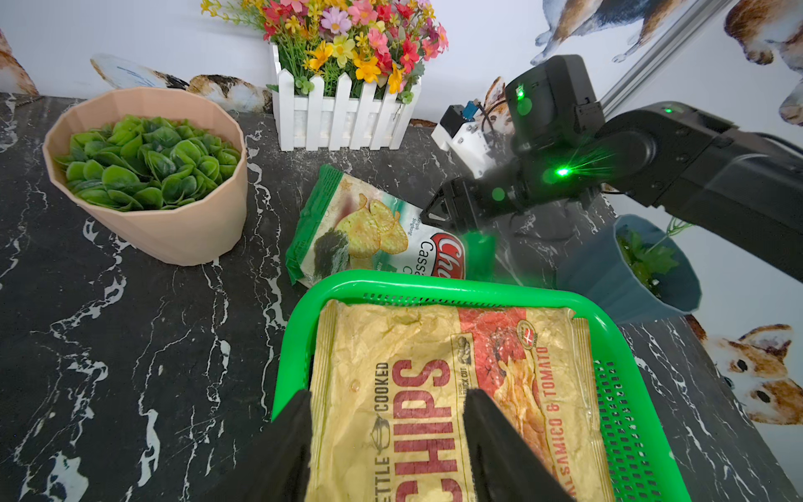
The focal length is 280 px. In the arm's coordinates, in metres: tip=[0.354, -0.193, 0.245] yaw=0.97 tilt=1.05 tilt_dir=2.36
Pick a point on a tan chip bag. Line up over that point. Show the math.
Tan chip bag: at (400, 359)
Going straight down, the gripper lands at: (330, 419)
Error right in the picture ≈ 0.058 m
Error up in the picture ≈ 0.045 m
Picture right, in the arm's axes = (cos(yaw), sin(yaw)) = (cos(0.97), sin(0.97)) = (0.565, 0.825)
Picture up, in the arm's axes = (-sin(yaw), cos(yaw)) = (-0.825, 0.565)
Move = error right × picture right + error up × picture up = 0.058 × (0.565, 0.825) + 0.045 × (-0.825, 0.565) = (-0.004, 0.073) m
Goal = tip + move = (0.354, -0.193) + (-0.004, 0.073) = (0.350, -0.120) m
Distance to move = √((-0.004)² + 0.073²) = 0.073 m
Lined up to begin with (within 0.02 m)? 0.073 ≥ 0.02, so no
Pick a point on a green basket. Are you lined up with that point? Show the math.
Green basket: at (645, 475)
Going straight down, the gripper lands at: (330, 419)
Error right in the picture ≈ 0.312 m
Error up in the picture ≈ -0.043 m
Picture right, in the arm's axes = (cos(yaw), sin(yaw)) = (cos(0.97), sin(0.97)) = (0.565, 0.825)
Picture up, in the arm's axes = (-sin(yaw), cos(yaw)) = (-0.825, 0.565)
Move = error right × picture right + error up × picture up = 0.312 × (0.565, 0.825) + (-0.043) × (-0.825, 0.565) = (0.212, 0.233) m
Goal = tip + move = (0.354, -0.193) + (0.212, 0.233) = (0.566, 0.040) m
Distance to move = √(0.212² + 0.233²) = 0.315 m
Lined up (within 0.02 m)? 0.315 ≥ 0.02, so no
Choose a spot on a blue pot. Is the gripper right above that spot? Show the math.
Blue pot: at (595, 272)
Going straight down, the gripper lands at: (330, 419)
Error right in the picture ≈ 0.337 m
Error up in the picture ≈ 0.164 m
Picture right, in the arm's axes = (cos(yaw), sin(yaw)) = (cos(0.97), sin(0.97)) = (0.565, 0.825)
Picture up, in the arm's axes = (-sin(yaw), cos(yaw)) = (-0.825, 0.565)
Move = error right × picture right + error up × picture up = 0.337 × (0.565, 0.825) + 0.164 × (-0.825, 0.565) = (0.055, 0.371) m
Goal = tip + move = (0.354, -0.193) + (0.055, 0.371) = (0.409, 0.178) m
Distance to move = √(0.055² + 0.371²) = 0.375 m
Lined up (within 0.02 m)? 0.375 ≥ 0.02, so no
